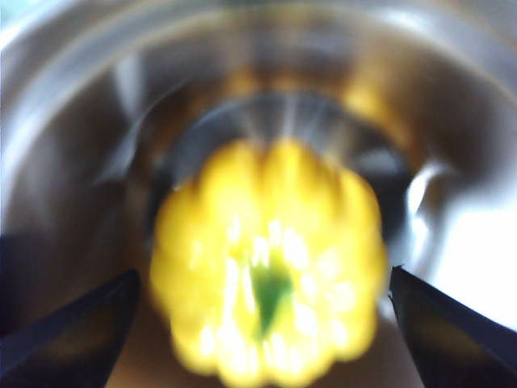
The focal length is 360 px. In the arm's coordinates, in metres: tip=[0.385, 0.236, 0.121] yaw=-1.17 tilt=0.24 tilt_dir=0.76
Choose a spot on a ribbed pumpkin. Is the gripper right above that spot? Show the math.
Ribbed pumpkin: pixel (266, 300)
Spot straight below the gripper: (267, 280)
Error right in the image: about 0.001 m
Error up in the image: about 0.003 m
Image right, in the arm's axes = (cos(yaw), sin(yaw)) = (cos(-1.17), sin(-1.17)) = (0.390, -0.921)
Image up, in the arm's axes = (-sin(yaw), cos(yaw)) = (0.921, 0.390)
Move = error right * image right + error up * image up = 0.001 * (0.390, -0.921) + 0.003 * (0.921, 0.390) = (0.003, 0.000) m
Target = tip + move = (0.385, 0.236) + (0.003, 0.000) = (0.388, 0.236) m
Length of the move = sqrt(0.003^2 + 0.000^2) = 0.003 m
Lined up (within 0.02 m)? 0.003 < 0.02, so yes
